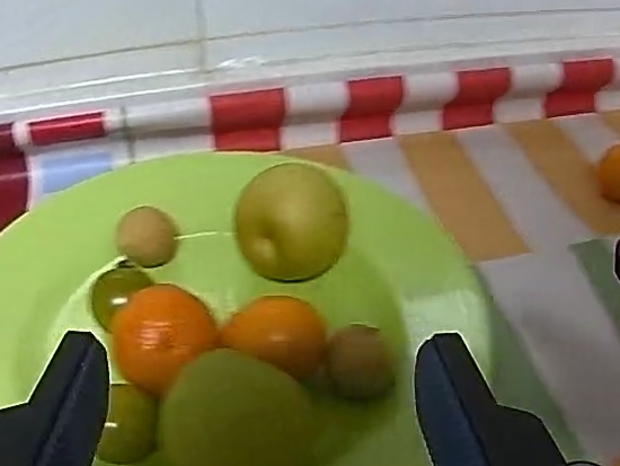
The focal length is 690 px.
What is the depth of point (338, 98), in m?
0.37
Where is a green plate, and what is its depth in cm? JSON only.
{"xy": [404, 278], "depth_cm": 28.7}
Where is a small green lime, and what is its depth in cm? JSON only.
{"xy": [129, 440], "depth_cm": 22.0}
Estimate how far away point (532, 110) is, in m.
0.41
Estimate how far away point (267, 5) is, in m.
0.36
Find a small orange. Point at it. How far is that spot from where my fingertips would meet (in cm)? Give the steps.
Where the fingertips would meet: at (260, 352), depth ≈ 13.1 cm
Small orange: at (279, 328), depth ≈ 24.4 cm
Ahead = object depth - fingertip depth = 24.4 - 13.1 = 11.3 cm
Right of the fingertips ≈ 0.6 cm
Down from the fingertips ≈ 2.1 cm
Distance = √(ahead² + right² + down²) = √(11.3² + 0.6² + 2.1²) = 11.5 cm
